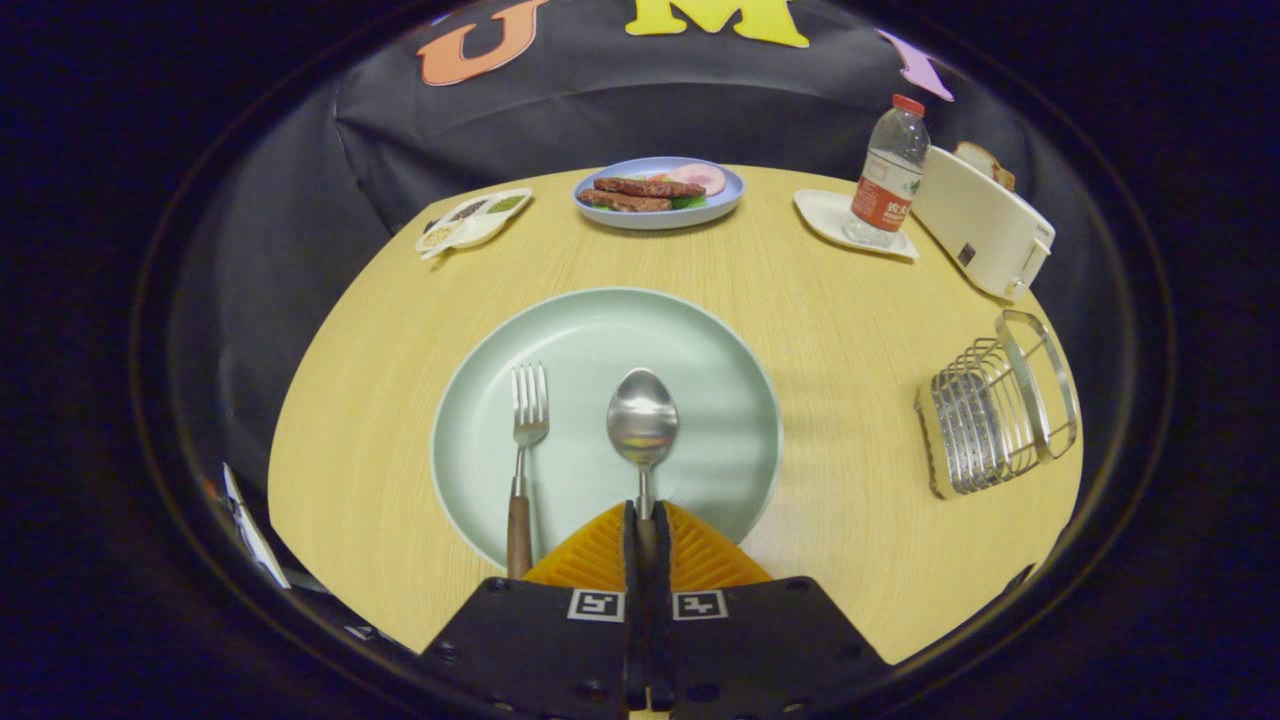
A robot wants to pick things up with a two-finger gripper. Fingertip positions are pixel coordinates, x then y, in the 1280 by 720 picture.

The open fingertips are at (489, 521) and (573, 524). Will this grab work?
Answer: Yes

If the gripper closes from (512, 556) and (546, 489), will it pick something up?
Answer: No

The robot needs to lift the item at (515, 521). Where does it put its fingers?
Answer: [[500, 502], [552, 500]]

